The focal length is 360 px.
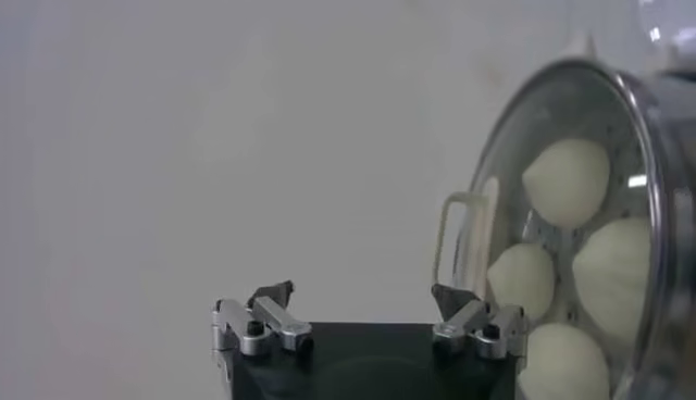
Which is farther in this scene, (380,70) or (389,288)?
(380,70)

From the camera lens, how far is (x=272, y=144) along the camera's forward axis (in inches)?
25.72

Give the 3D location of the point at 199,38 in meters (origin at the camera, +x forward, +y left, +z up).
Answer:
(0.662, 0.276, 0.310)

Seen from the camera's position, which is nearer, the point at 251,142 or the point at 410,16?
the point at 251,142

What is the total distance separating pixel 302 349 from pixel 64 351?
66.1cm

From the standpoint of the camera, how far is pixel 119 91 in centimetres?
64.4

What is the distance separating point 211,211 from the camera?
0.638m

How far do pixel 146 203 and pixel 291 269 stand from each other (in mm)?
283

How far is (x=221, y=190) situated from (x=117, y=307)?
0.851ft

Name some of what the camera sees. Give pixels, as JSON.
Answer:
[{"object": "handle", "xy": [462, 235]}, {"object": "cover", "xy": [609, 110]}]

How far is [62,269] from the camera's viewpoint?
616mm

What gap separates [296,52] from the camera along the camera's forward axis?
67.6cm

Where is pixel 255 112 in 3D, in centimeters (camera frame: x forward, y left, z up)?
(66.0, 17.2, 17.2)

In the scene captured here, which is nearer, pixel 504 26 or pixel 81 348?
pixel 81 348

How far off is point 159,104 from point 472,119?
57.9 centimetres

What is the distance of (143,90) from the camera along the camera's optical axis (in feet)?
2.124

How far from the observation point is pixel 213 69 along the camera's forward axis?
0.661 m

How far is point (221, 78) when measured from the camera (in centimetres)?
66.1
